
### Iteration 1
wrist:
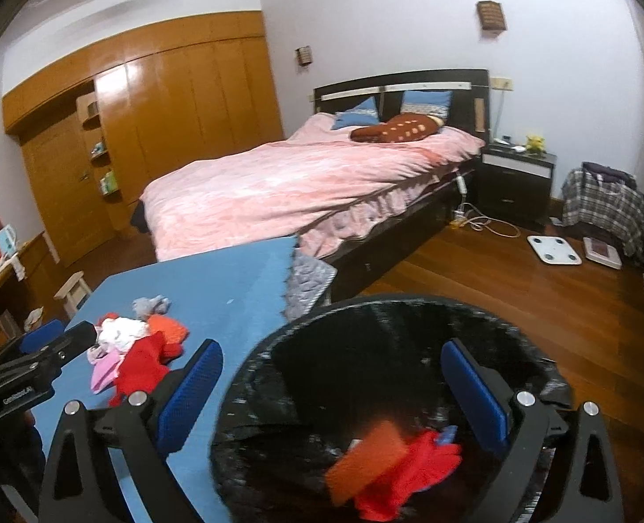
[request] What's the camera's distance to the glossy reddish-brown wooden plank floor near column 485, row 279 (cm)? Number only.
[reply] 107.6
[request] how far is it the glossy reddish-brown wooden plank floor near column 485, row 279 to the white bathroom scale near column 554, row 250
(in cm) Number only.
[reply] 57.3
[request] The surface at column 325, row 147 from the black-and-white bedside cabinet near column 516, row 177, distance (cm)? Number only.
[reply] 119.5
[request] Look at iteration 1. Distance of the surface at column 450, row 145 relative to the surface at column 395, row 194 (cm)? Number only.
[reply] 63.3
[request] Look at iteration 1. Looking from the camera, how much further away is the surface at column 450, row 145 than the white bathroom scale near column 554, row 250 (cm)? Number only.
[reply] 27.7

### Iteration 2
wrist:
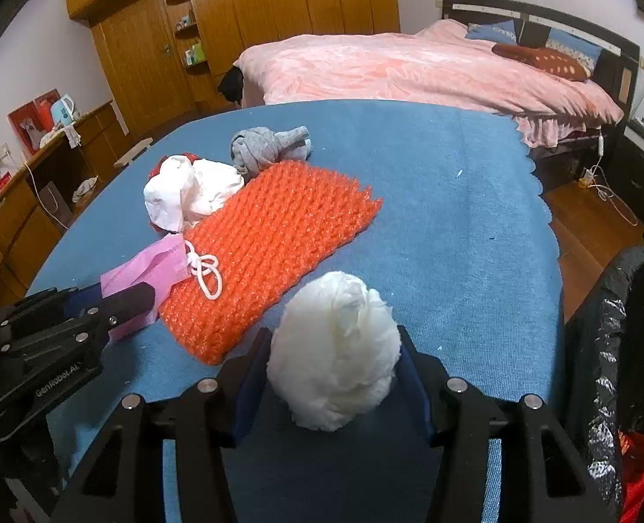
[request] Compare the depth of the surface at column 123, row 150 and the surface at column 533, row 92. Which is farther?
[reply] surface at column 123, row 150
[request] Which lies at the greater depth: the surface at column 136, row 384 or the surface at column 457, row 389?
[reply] surface at column 136, row 384
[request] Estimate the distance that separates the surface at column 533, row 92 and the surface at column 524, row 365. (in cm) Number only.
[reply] 92.3
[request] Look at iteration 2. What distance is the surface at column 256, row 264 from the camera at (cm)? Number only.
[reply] 14.8
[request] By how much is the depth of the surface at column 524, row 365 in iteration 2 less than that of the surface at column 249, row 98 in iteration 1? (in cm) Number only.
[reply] 291.3

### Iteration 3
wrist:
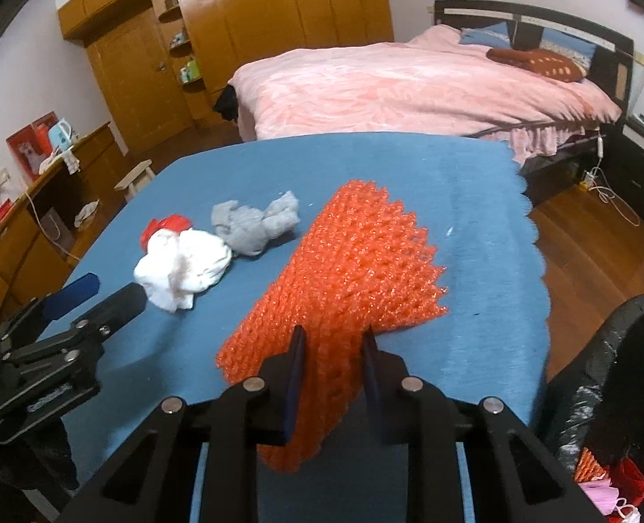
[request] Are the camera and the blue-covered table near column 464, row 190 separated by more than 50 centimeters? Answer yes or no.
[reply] no
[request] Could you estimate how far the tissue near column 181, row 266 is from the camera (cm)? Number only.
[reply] 17.8
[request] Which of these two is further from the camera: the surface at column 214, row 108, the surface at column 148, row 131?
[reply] surface at column 148, row 131
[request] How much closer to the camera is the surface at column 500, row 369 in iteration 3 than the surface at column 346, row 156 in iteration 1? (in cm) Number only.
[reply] 104.5
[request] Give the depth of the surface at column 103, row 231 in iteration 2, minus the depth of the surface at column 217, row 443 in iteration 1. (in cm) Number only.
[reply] 6.3
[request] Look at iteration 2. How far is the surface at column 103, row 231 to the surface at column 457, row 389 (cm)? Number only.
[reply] 35.9
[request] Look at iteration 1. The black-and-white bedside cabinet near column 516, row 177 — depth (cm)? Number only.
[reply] 126.7
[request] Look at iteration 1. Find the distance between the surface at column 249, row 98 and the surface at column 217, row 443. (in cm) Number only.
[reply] 374.3
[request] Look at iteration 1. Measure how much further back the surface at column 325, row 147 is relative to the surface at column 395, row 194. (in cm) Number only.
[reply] 40.9
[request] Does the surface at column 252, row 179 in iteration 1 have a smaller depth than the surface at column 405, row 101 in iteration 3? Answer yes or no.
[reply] no
